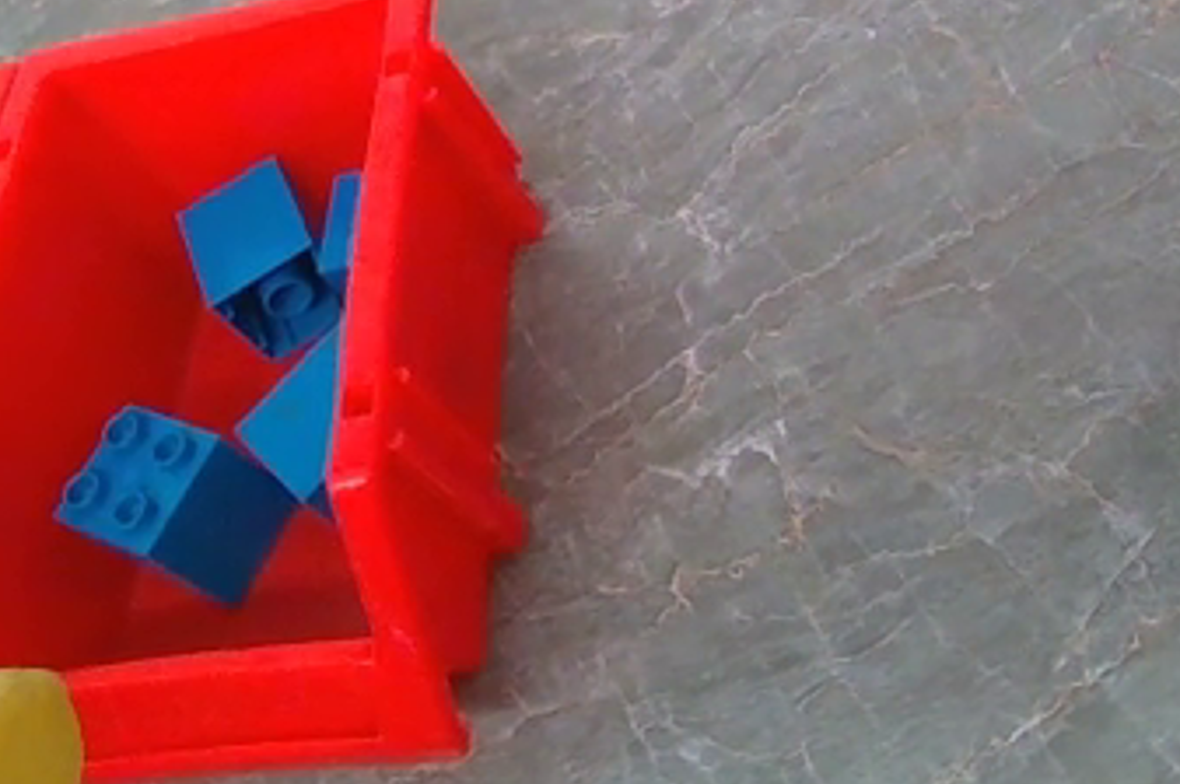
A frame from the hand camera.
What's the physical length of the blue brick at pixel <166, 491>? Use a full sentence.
End to end, the blue brick at pixel <166, 491> spans about 4.8 centimetres.

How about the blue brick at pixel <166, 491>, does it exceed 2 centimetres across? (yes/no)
yes

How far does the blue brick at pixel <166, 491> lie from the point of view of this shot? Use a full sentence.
The blue brick at pixel <166, 491> sits 32.0 centimetres from the camera.

